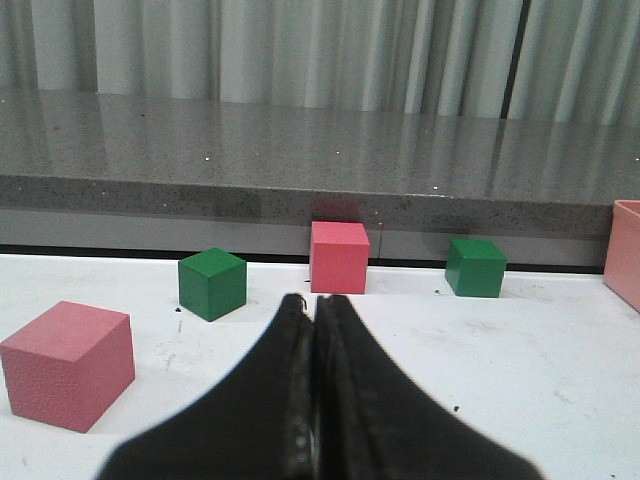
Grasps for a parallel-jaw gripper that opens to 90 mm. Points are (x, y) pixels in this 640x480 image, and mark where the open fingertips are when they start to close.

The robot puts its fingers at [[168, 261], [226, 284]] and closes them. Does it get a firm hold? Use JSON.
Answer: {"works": false, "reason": "finger_hits_object"}

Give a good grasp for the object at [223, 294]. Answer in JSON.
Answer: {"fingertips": [[172, 287], [251, 284]]}

